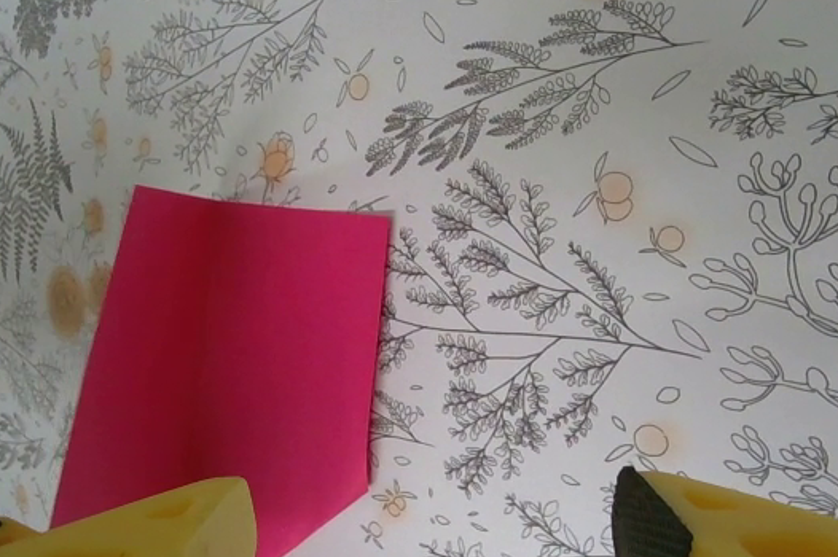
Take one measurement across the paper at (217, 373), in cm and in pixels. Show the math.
Real size ≈ 9.7 cm
Endpoints: (93, 345), (371, 408)
Size in pixels = √((371 - 93)² + (408 - 345)²) = 285 px
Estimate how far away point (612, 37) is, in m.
0.169
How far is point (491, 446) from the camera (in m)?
0.196
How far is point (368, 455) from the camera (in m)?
0.225
